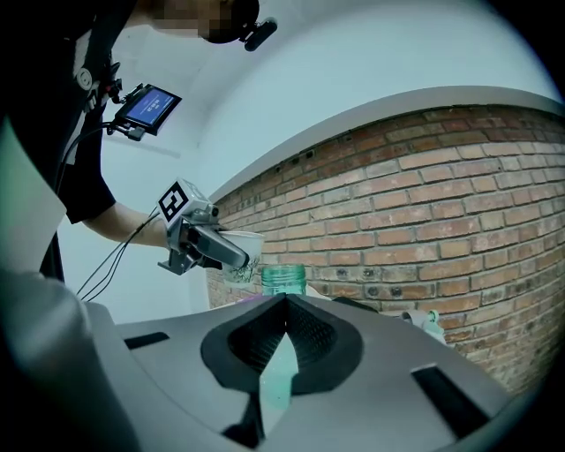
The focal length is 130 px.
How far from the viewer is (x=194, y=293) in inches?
43.00

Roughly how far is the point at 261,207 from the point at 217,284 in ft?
2.641

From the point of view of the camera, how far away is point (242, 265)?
0.178 m

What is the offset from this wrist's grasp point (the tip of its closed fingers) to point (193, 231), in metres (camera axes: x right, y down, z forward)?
(-0.135, -0.049, 0.071)

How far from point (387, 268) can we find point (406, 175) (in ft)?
1.011

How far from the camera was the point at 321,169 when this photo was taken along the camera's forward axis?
1.701 ft

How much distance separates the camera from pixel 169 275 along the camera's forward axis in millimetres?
987

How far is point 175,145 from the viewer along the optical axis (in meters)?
1.111

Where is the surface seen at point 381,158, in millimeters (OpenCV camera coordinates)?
(328, -246, 376)

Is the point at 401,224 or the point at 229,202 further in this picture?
the point at 229,202

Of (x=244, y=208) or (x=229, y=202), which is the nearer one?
(x=244, y=208)

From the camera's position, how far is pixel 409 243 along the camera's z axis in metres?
0.320

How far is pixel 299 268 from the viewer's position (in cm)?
17.5

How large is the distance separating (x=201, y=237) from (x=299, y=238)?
0.427 m

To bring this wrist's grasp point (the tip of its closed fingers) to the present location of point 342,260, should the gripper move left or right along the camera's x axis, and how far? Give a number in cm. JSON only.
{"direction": "right", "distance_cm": 20.2}

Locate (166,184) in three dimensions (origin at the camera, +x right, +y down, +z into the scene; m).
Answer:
(-1.263, -0.468, 1.067)

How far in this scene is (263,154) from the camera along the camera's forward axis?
21.18 inches

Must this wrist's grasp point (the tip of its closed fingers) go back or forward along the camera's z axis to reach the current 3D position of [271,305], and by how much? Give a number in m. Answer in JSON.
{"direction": "back", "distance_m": 0.020}

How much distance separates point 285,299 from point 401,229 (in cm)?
42.8

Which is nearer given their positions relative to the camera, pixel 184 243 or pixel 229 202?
pixel 184 243

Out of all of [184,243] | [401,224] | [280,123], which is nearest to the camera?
[184,243]

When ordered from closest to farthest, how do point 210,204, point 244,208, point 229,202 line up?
point 210,204 < point 244,208 < point 229,202

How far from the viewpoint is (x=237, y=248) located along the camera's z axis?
7.19 inches

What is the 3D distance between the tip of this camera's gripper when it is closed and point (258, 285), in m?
0.662

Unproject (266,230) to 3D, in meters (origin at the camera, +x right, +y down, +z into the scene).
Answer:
(-0.112, 0.011, 0.691)

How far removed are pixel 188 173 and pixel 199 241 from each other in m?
1.605

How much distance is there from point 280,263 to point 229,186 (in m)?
0.575
